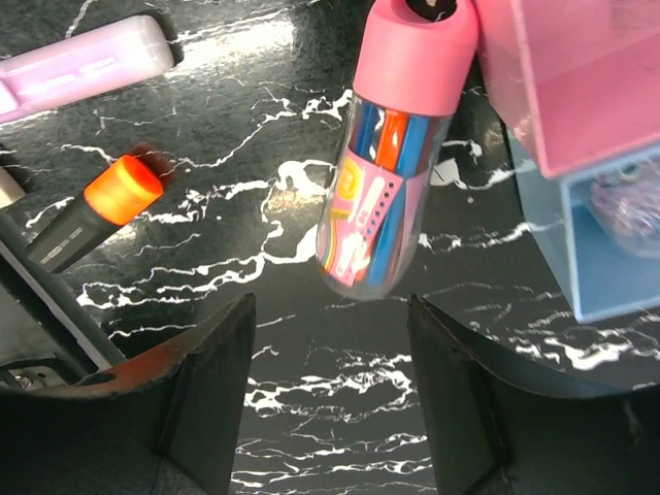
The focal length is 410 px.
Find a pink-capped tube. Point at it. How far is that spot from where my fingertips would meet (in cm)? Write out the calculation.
Where the fingertips would meet: at (329, 304), depth: about 14.9 cm
Pink-capped tube: at (384, 175), depth: about 16.5 cm
Ahead = object depth - fingertip depth = 16.5 - 14.9 = 1.6 cm
Right of the fingertips: about 2.2 cm
Down from the fingertips: about -5.0 cm
Straight-line distance = sqrt(ahead^2 + right^2 + down^2) = sqrt(1.6^2 + 2.2^2 + (-5.0)^2) = 5.7 cm
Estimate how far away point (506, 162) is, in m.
0.203
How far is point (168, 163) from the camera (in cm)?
21.4
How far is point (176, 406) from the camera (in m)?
0.076
